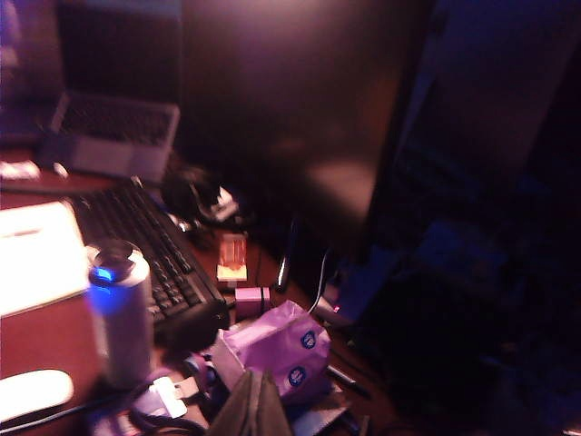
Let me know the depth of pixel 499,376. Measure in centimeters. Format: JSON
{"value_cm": 53.3}
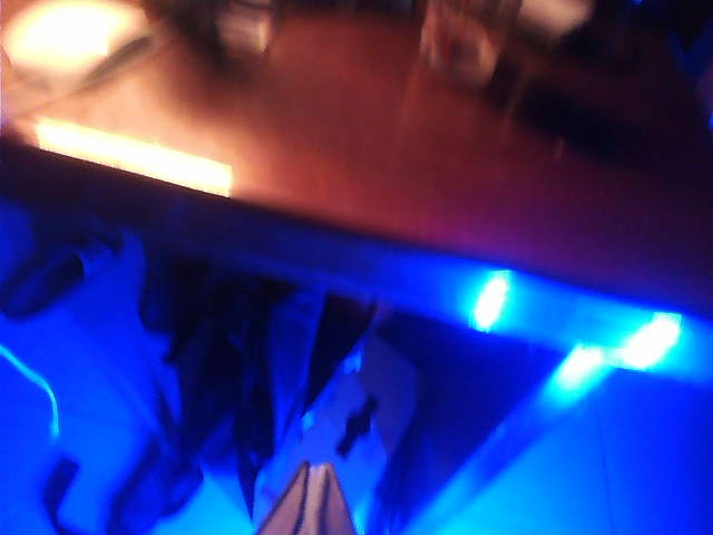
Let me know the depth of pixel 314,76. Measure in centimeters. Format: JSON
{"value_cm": 41.3}
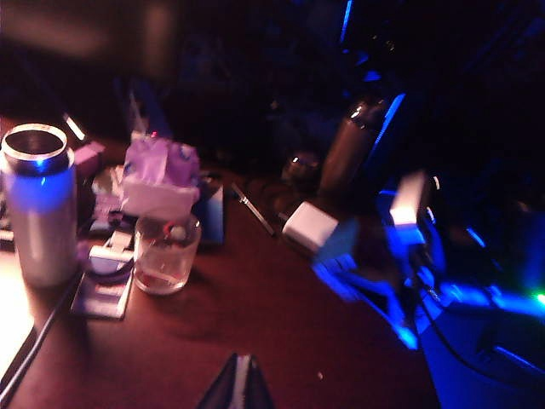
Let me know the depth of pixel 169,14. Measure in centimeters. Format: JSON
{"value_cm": 59.5}
